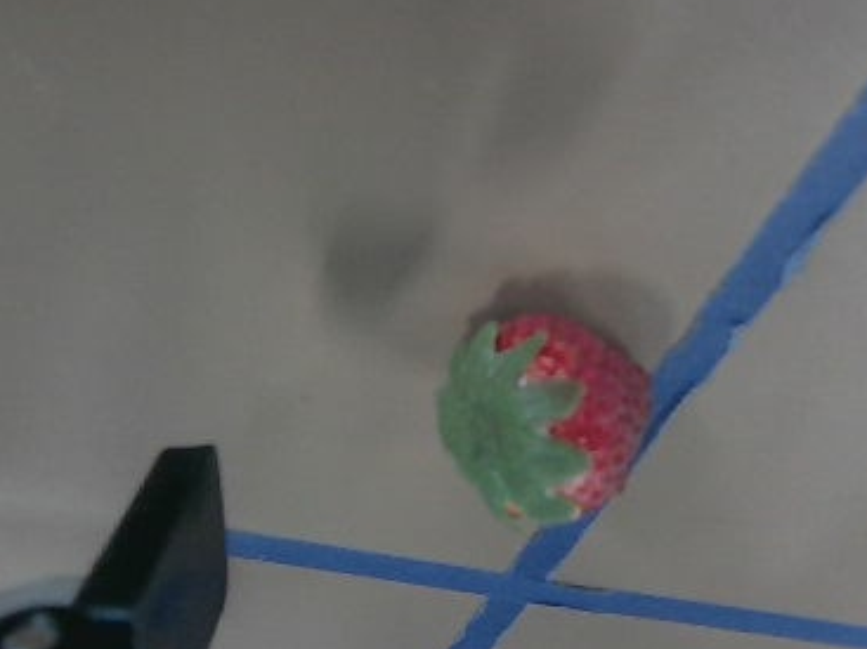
How wide must the gripper open to fit around the strawberry at (542, 402)? around 30 mm
If I'm looking through this camera, how far away is the strawberry at (542, 402)? around 159 mm
